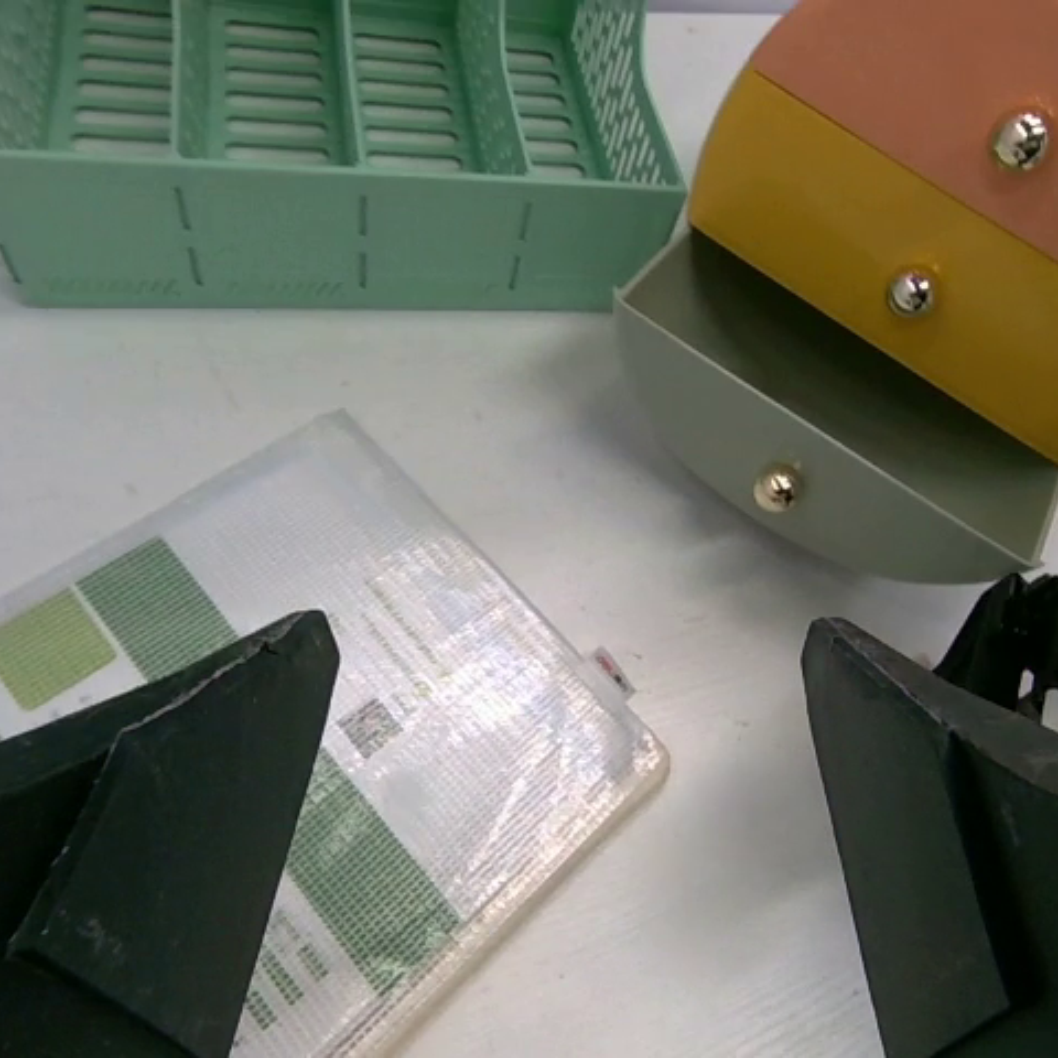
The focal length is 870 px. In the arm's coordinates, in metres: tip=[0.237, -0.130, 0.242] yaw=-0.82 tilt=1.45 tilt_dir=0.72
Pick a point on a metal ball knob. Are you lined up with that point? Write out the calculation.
Metal ball knob: pixel (1021, 142)
Spot straight below the gripper: (438, 882)
Error right in the image ≈ 0.166 m
Error up in the image ≈ 0.225 m
Image right, in the arm's axes = (cos(yaw), sin(yaw)) = (cos(-0.82), sin(-0.82)) = (0.682, -0.731)
Image up, in the arm's axes = (-sin(yaw), cos(yaw)) = (0.731, 0.682)
Move = error right × image right + error up × image up = 0.166 × (0.682, -0.731) + 0.225 × (0.731, 0.682) = (0.278, 0.032) m
New position = tip + move = (0.237, -0.130) + (0.278, 0.032) = (0.515, -0.098) m
Distance to move = √(0.278² + 0.032²) = 0.280 m
Lined up (within 0.02 m)? 0.280 ≥ 0.02, so no
